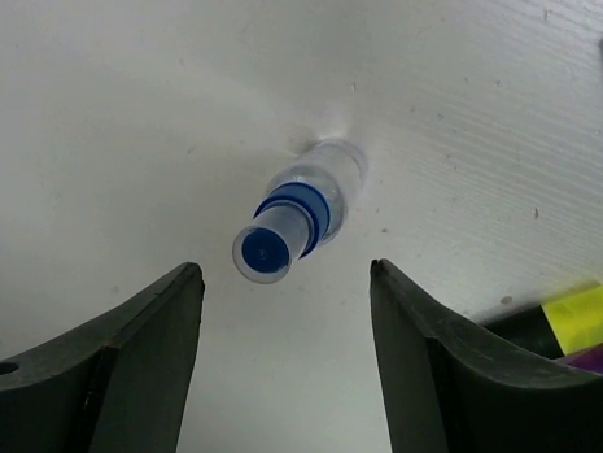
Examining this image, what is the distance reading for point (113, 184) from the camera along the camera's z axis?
11.35 inches

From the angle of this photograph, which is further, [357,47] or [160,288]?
[357,47]

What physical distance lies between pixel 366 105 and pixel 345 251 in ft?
0.247

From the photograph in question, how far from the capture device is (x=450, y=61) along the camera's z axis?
0.234 meters

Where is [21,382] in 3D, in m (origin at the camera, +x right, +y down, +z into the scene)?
(-0.036, 0.020, 0.066)

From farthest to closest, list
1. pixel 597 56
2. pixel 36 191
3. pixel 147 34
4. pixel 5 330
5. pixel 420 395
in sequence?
pixel 5 330 > pixel 36 191 > pixel 147 34 > pixel 597 56 > pixel 420 395

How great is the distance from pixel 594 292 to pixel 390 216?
0.102 m

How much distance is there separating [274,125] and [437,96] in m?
0.081

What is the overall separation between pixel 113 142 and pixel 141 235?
0.055m

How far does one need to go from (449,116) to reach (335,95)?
0.182 ft

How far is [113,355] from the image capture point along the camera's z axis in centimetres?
8.4

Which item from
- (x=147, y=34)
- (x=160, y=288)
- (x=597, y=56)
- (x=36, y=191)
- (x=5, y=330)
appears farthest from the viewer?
(x=5, y=330)

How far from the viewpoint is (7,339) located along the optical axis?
0.337 meters

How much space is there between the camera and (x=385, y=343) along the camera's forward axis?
0.126 m

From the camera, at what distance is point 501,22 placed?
224 mm

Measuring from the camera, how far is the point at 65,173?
29.3cm

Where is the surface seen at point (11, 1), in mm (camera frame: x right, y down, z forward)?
(-158, -122, 271)

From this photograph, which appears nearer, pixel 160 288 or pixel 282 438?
pixel 160 288

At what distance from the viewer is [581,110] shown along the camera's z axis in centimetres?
22.8

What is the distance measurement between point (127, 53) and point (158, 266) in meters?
0.118

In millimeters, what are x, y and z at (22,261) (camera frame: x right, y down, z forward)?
(-172, 22, 316)

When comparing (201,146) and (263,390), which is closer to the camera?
(201,146)

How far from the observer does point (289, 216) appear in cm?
14.9
